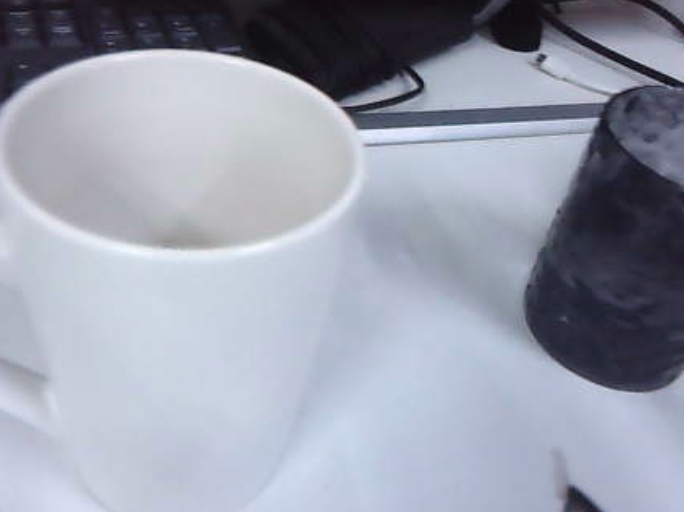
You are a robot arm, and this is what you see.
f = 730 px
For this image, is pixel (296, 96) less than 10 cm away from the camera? No.
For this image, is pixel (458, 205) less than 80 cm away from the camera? Yes.
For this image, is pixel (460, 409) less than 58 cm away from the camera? Yes.
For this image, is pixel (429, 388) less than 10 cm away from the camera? No.
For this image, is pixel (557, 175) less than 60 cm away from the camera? Yes.
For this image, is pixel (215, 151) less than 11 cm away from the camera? No.
